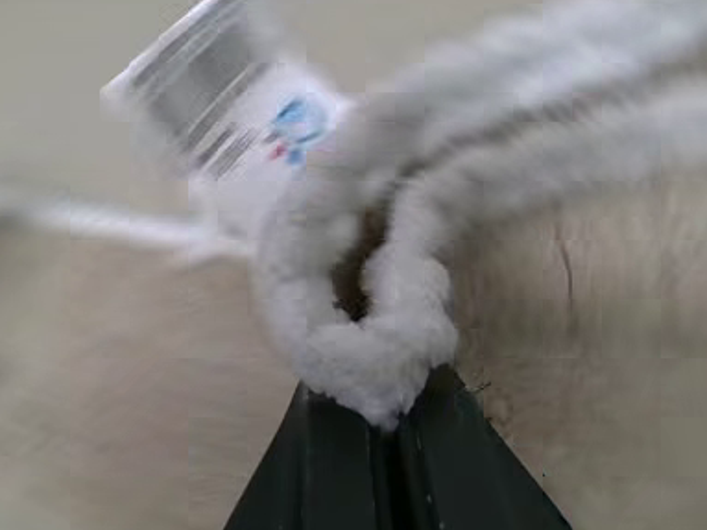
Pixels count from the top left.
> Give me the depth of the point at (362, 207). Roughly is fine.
9 cm
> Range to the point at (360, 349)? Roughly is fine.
7 cm
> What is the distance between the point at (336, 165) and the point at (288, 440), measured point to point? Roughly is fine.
4 cm
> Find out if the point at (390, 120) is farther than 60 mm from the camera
yes
